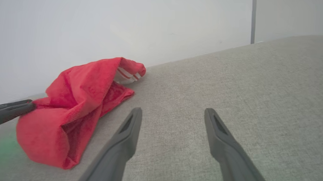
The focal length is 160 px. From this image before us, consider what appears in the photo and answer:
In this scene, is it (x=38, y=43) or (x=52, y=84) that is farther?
(x=38, y=43)

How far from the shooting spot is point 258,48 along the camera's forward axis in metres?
0.32

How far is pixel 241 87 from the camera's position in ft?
0.72

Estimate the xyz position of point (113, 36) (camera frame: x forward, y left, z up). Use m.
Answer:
(0.507, 0.152, 0.171)

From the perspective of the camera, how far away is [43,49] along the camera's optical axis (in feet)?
1.79

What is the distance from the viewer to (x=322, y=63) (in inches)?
8.90

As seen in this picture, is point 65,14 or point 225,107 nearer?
point 225,107

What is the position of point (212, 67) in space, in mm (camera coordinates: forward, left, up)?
(290, -94, 43)

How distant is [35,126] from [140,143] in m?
0.13

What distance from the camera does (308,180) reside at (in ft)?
0.39

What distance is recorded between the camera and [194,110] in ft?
0.69

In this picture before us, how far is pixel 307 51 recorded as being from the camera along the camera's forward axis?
10.34 inches

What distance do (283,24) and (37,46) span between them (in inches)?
33.22

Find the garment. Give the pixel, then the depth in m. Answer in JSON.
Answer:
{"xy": [72, 110], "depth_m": 0.183}

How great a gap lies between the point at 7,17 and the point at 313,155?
75.9 centimetres

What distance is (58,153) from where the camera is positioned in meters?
0.17

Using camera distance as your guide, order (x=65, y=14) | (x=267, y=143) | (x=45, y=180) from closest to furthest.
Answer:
(x=267, y=143) → (x=45, y=180) → (x=65, y=14)

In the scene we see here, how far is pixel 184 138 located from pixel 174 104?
0.06 metres

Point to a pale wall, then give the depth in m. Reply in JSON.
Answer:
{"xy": [95, 11], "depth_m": 0.466}
